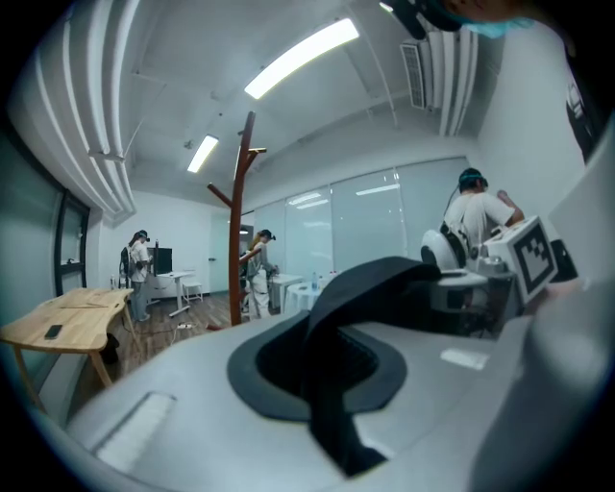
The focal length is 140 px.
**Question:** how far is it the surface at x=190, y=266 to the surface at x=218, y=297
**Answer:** roughly 1.16 metres

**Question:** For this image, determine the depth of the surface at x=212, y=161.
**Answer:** Roughly 3.06 metres.

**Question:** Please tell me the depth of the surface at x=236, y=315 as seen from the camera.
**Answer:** About 0.39 metres from the camera.

